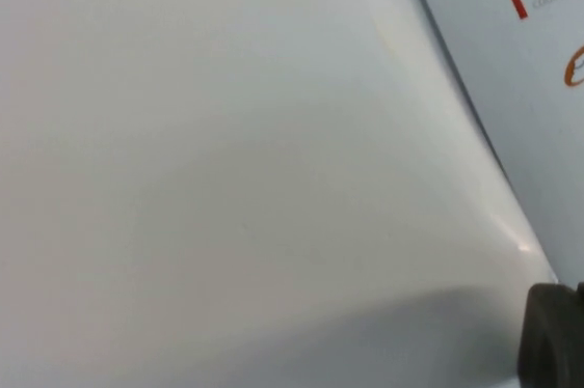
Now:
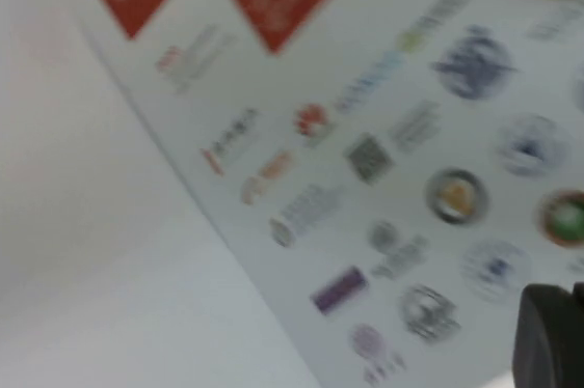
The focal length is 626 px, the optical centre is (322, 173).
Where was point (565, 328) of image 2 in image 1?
on the gripper
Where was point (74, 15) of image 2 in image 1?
out of view
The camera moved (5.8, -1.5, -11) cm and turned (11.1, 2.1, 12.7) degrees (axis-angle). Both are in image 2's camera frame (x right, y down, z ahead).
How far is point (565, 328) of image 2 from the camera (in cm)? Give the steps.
Match in image 1: it moves with the camera, so can't triangulate
Depth by eye: about 9.2 cm
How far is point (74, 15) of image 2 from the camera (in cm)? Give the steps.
Match in image 1: out of view, so can't triangulate
Depth by eye: about 28.0 cm
